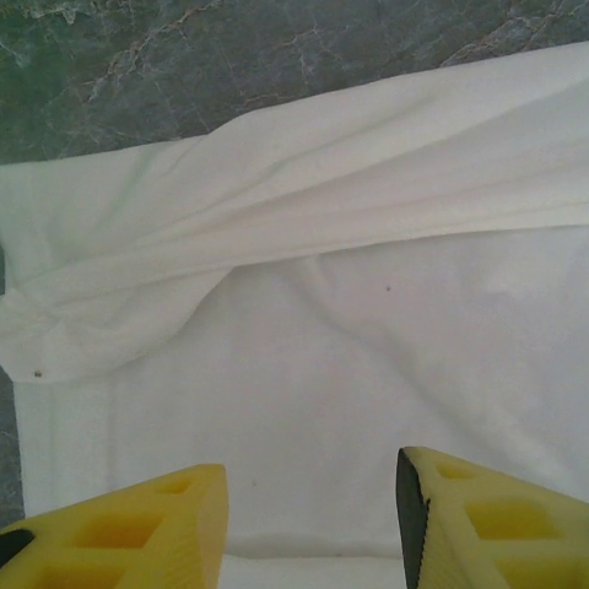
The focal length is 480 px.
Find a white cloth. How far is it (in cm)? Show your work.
Pixel: (200, 309)
Edges: (336, 92), (339, 554)
Size in the image = sqrt((339 - 336)^2 + (554 - 92)^2) = 462 px
Real size ≈ 16.2 cm
Depth = focal length * real size / size in the image = 480 * 16.2 / 462 = 16.8 cm
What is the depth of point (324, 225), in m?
0.171
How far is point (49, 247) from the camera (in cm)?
18.0
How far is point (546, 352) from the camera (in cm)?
16.2
